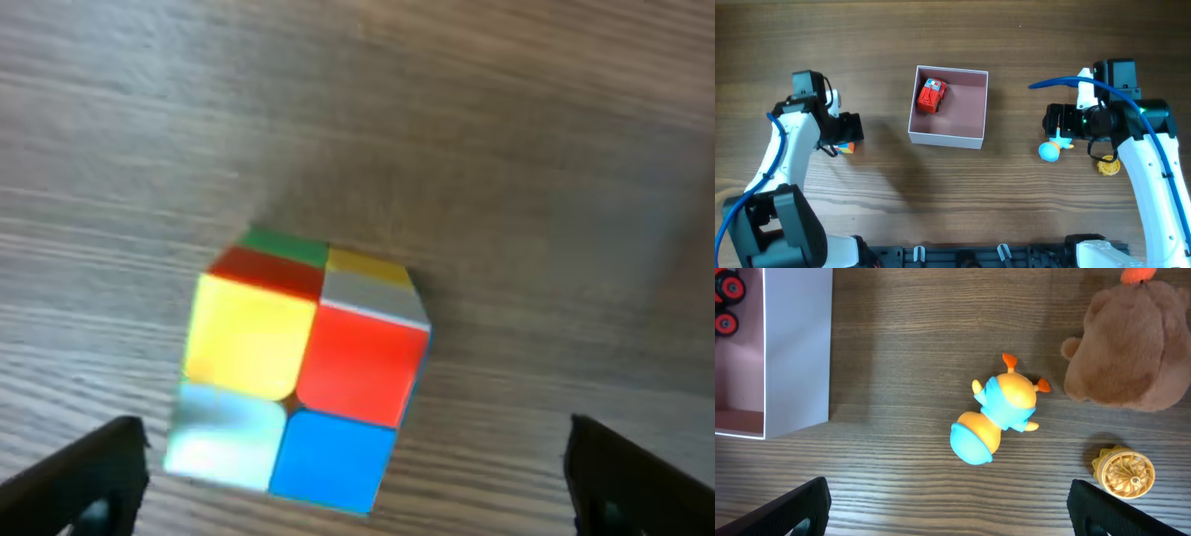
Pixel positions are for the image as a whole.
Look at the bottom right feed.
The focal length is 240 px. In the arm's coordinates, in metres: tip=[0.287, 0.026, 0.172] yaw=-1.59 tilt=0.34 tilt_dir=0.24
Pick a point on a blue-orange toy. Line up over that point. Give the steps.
Blue-orange toy: pixel (1001, 413)
Going straight down, the gripper lands at: (964, 423)
Error right in the picture ≈ 0.036 m
Error up in the picture ≈ 0.010 m
Picture right, in the arm's axes = (cos(yaw), sin(yaw)) = (cos(-1.59), sin(-1.59)) = (-0.019, -1.000)
Picture up, in the arm's axes = (-sin(yaw), cos(yaw)) = (1.000, -0.019)
Move = error right × picture right + error up × picture up = 0.036 × (-0.019, -1.000) + 0.010 × (1.000, -0.019) = (0.009, -0.036) m
Goal = tip + move = (0.287, 0.026) + (0.009, -0.036) = (0.296, -0.010) m
Length of the move = √(0.009² + (-0.036)²) = 0.037 m
Lined up already (within 0.02 m)? 0.037 ≥ 0.02, so no
